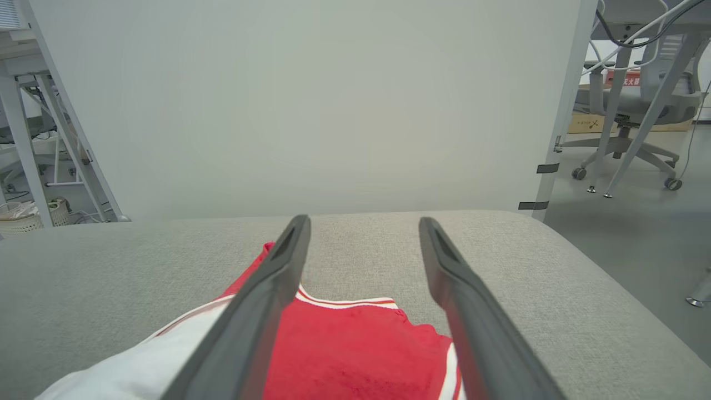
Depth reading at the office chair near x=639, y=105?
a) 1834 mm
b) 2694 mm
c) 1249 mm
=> c
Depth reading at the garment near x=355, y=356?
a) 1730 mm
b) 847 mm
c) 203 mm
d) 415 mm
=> c
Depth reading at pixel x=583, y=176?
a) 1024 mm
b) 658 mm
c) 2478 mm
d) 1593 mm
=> d
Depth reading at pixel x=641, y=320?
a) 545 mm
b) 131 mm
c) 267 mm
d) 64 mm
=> c
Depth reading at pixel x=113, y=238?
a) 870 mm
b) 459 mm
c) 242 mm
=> b
